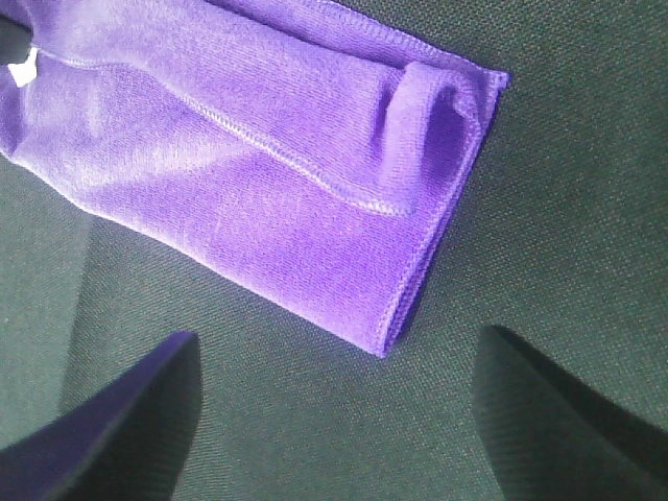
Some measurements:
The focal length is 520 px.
[request] the depth at the spot at pixel (x=127, y=239)? A rough figure will do.
[reply] around 11 inches
[request] the depth at the spot at pixel (x=591, y=95)? A rough figure will do.
[reply] around 8 inches
[request] the depth at the spot at pixel (x=277, y=190)? A rough figure will do.
[reply] around 9 inches
[request] the depth at the spot at pixel (x=132, y=77)? A rough figure will do.
[reply] around 10 inches
[request] the depth at the spot at pixel (x=134, y=314)? A rough figure will do.
[reply] around 12 inches
[request] the depth at the spot at pixel (x=88, y=427)? A rough figure will do.
[reply] around 3 inches
[request] Camera distance of the spot at pixel (x=58, y=189)? A rough figure will do.
[reply] around 11 inches
